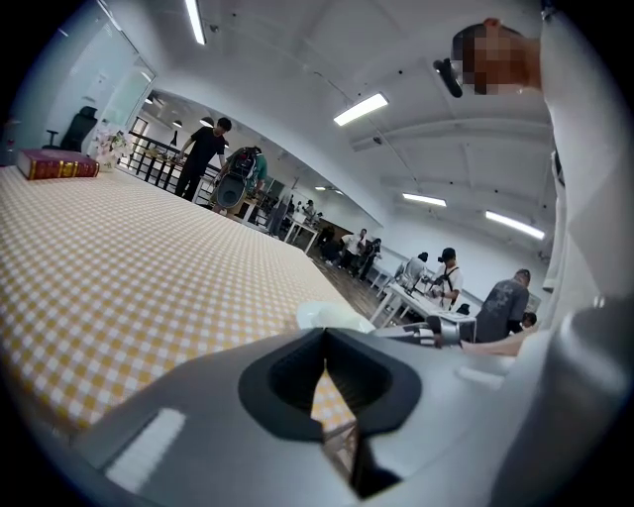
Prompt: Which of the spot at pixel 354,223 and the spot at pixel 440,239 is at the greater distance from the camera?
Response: the spot at pixel 354,223

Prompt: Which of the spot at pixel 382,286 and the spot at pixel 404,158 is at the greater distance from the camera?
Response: the spot at pixel 382,286

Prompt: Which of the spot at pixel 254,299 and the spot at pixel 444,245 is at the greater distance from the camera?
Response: the spot at pixel 444,245

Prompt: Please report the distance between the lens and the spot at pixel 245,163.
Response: 1.6m

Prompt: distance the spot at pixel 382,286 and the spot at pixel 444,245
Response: 2.2m

